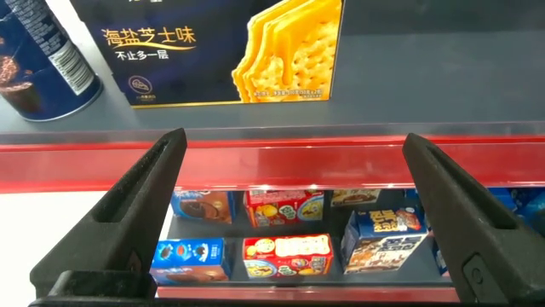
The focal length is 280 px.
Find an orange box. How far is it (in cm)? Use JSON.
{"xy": [294, 255], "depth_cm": 45.3}
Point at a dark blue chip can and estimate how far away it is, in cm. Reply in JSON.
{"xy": [49, 82], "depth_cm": 20.3}
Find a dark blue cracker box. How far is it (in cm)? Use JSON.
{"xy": [190, 259], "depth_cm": 45.0}
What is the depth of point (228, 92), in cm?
21.3
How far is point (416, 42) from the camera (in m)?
0.269
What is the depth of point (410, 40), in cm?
27.0
